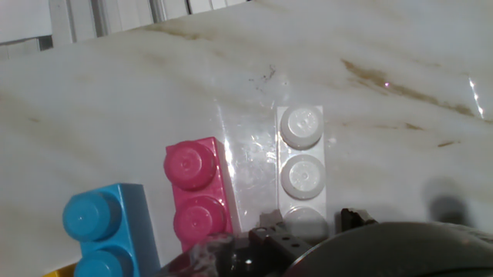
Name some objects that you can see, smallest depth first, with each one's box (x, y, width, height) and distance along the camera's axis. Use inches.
- pink toy brick: [164, 137, 72, 115]; 7.4 in
- blue toy brick: [63, 184, 97, 93]; 7.7 in
- white toy brick: [276, 105, 51, 120]; 8.1 in
- white toy brick: [7, 38, 33, 21]; 10.5 in
- white toy brick: [0, 45, 8, 17]; 10.5 in
- white toy brick: [49, 0, 26, 48]; 10.6 in
- white toy brick: [69, 0, 28, 42]; 10.6 in

